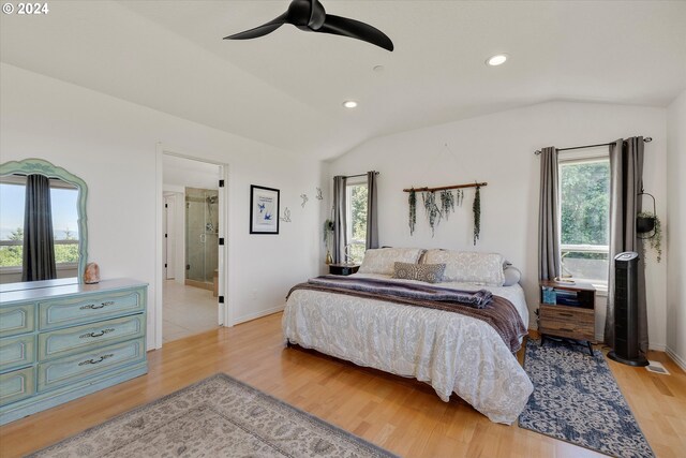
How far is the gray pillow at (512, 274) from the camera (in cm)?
349.8
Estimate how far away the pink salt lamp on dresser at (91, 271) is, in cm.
261.6
